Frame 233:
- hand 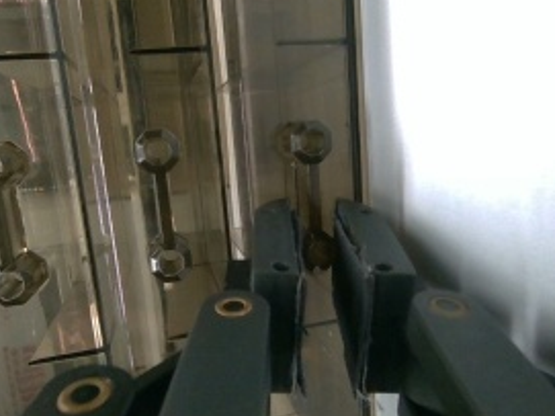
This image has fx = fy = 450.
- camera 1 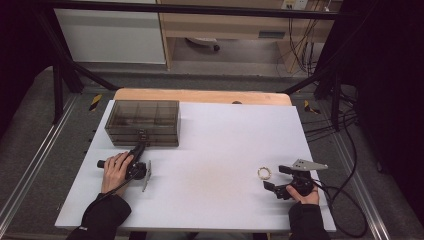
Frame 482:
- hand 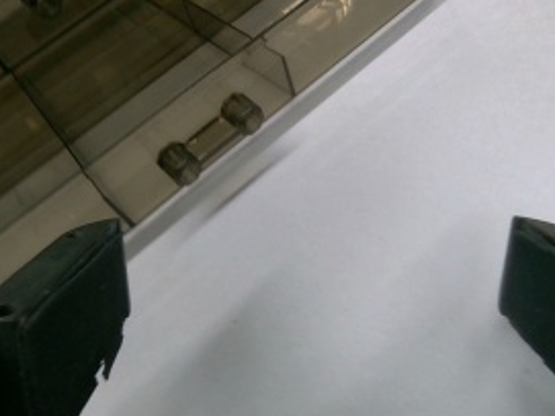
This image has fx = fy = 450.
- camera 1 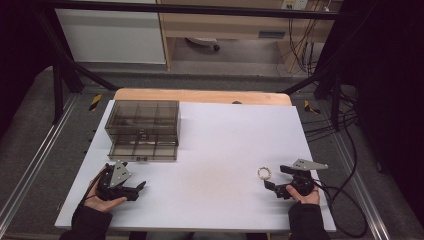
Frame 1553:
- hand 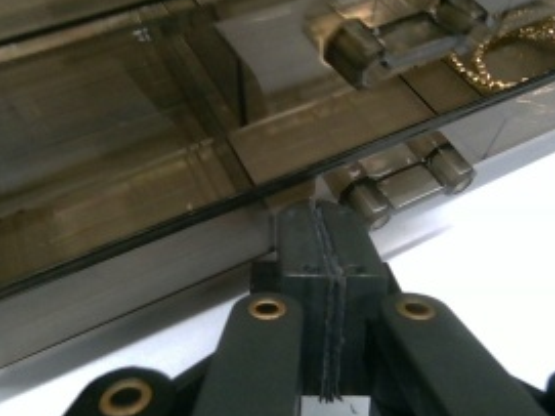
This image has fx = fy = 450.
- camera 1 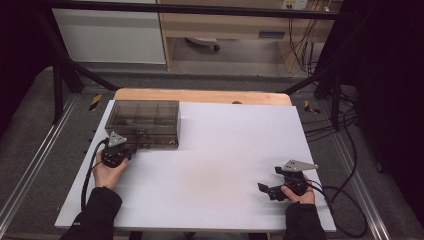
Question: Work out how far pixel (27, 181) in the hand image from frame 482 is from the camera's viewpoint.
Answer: 6.8 inches.

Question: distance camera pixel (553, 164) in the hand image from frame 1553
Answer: 5.8 inches.

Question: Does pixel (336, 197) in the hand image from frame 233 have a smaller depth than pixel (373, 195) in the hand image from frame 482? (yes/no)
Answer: Yes.

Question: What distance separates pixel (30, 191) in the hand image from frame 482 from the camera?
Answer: 6.7 inches.

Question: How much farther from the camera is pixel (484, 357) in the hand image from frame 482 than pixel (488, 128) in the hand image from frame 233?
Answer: 1.2 inches.

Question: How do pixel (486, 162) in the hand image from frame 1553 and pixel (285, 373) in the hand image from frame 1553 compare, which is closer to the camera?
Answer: Pixel (285, 373) in the hand image from frame 1553.

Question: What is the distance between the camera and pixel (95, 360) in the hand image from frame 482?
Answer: 3.1 inches.

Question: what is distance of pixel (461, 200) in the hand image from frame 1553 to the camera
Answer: 5.5 inches.

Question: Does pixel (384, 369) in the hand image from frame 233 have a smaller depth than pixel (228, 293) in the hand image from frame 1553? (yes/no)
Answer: Yes.

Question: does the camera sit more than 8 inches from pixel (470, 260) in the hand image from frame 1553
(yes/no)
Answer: No.

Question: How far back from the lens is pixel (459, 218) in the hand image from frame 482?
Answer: 4.9 inches.

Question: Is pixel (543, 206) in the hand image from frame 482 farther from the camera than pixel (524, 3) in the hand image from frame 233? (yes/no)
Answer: Yes.

